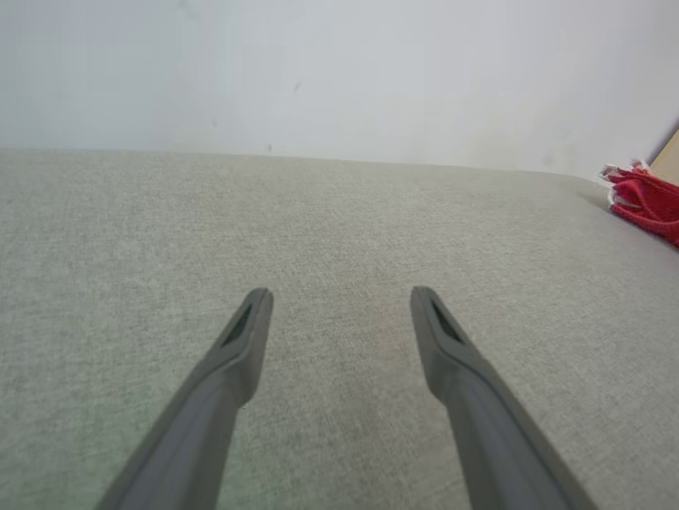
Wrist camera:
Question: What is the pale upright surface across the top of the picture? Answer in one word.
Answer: Wall

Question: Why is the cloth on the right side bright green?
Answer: It's red, not green.

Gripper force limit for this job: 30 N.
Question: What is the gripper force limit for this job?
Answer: The gripper force limit is 30 N.

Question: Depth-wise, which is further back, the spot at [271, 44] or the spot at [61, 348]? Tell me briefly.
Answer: Looks like the spot at [271, 44].

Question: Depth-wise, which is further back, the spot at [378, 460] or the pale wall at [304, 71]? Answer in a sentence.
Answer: The pale wall at [304, 71] is the more distant one.

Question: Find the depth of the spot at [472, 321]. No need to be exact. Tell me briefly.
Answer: Roughly 169 mm.

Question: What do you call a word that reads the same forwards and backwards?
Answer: A palindrome.

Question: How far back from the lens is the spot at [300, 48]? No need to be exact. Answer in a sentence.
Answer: I'd estimate 491 mm.

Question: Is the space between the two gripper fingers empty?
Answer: Yes, nothing is held there.

